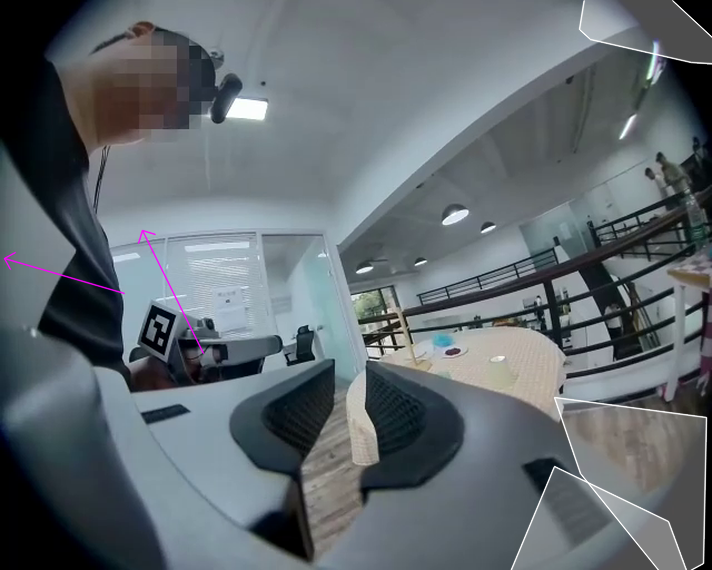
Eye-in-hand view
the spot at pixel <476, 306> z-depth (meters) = 5.52
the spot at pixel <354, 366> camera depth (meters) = 2.22
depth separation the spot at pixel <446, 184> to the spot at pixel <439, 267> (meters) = 3.02
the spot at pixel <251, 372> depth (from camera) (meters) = 0.20
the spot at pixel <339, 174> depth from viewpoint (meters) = 2.40
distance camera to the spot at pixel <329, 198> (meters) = 2.69
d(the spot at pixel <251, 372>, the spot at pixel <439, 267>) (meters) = 7.71
